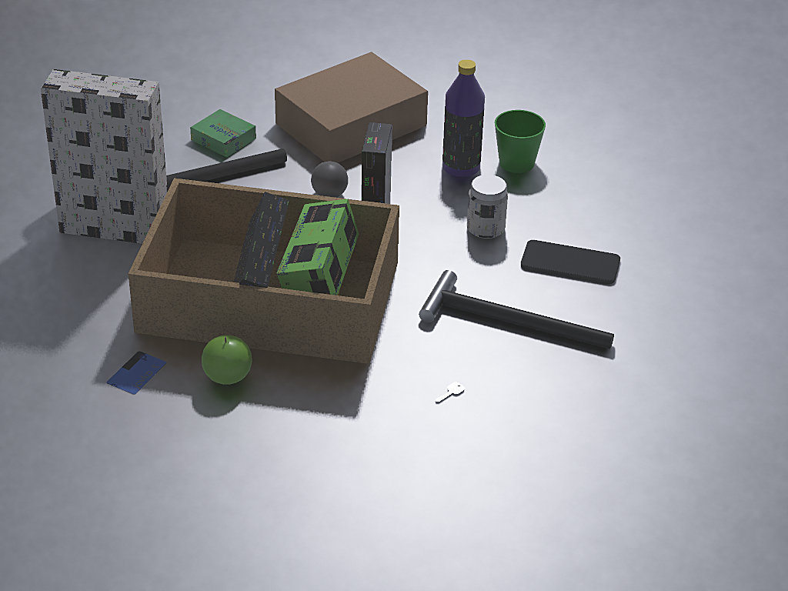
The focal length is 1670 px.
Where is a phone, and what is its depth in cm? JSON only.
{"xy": [570, 262], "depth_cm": 279.9}
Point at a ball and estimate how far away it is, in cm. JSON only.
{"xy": [329, 179], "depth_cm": 289.3}
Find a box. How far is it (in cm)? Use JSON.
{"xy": [262, 242], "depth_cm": 259.1}
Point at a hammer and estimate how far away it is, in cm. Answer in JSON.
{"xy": [506, 314], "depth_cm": 267.0}
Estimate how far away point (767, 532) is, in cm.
234.4
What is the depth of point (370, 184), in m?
2.778
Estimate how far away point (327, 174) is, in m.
2.894
